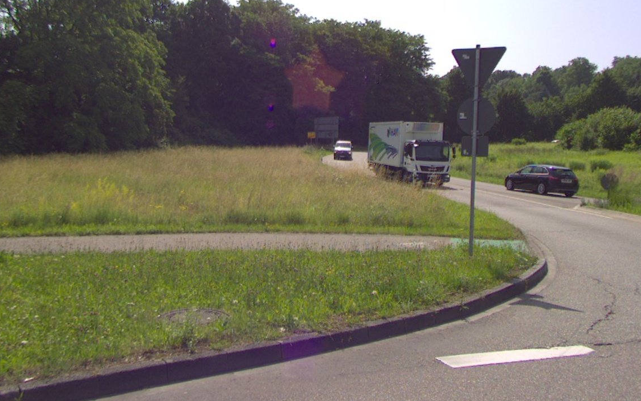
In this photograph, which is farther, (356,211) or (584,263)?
(356,211)

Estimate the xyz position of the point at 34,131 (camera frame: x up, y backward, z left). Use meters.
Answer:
(5.30, -42.92, 23.04)

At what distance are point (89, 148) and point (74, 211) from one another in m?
33.8

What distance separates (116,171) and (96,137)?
1559 centimetres

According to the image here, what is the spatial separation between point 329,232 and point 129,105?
127 ft

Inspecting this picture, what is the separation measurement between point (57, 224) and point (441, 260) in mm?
8415

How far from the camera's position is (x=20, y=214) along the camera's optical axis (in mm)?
11826

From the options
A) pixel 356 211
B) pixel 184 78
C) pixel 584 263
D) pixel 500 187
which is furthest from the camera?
pixel 184 78

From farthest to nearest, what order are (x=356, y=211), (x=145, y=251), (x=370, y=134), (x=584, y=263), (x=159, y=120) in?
(x=159, y=120)
(x=370, y=134)
(x=356, y=211)
(x=584, y=263)
(x=145, y=251)

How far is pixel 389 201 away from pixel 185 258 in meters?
8.26

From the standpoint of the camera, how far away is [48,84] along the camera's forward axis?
138ft

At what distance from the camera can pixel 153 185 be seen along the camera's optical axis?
21569 mm

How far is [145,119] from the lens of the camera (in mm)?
59906

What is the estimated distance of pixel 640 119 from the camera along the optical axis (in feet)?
191

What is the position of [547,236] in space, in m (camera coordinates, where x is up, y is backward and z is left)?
(-0.78, -13.70, -5.23)

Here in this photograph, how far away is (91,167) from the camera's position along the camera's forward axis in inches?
1169

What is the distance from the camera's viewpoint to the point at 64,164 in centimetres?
2985

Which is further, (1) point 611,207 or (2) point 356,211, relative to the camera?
(1) point 611,207

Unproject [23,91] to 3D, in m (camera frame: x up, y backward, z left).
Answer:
(8.19, -41.28, 23.12)

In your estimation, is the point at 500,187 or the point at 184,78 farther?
the point at 184,78

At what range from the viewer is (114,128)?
155 feet

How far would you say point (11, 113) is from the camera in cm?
4008

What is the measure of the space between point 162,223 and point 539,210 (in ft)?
43.2
